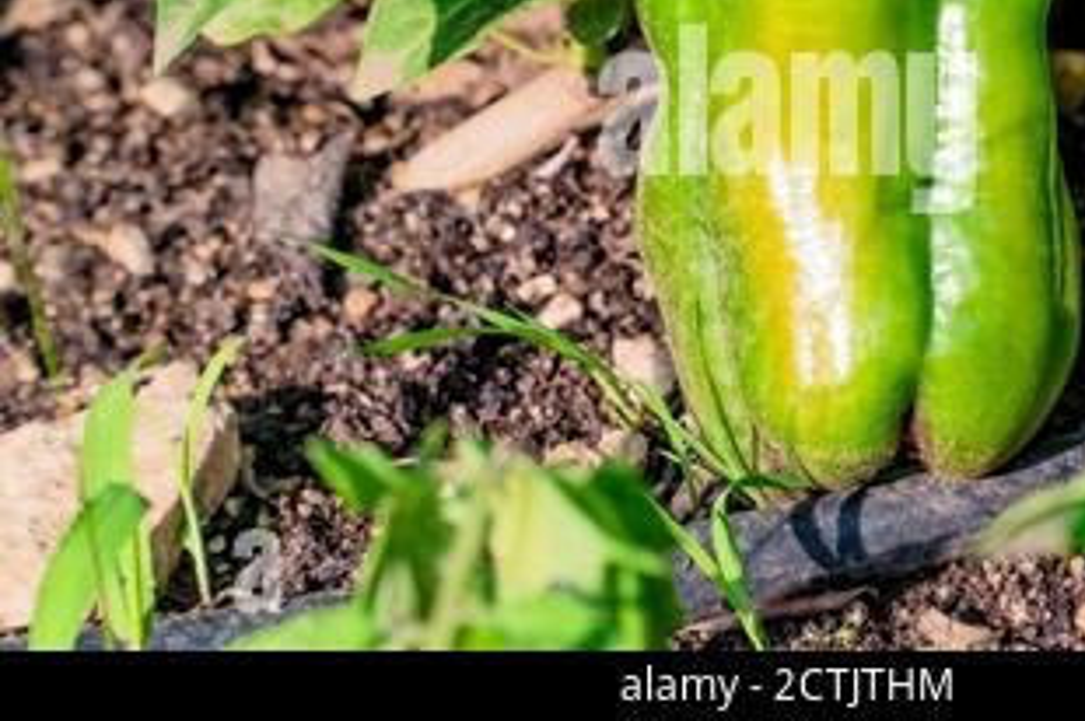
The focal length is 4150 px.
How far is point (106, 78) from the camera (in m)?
0.881
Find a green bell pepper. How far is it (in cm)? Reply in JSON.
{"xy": [813, 141], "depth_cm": 73.6}
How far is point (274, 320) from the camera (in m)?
0.827
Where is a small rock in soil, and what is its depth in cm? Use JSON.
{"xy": [299, 194], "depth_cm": 85.2}
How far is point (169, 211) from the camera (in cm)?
85.3
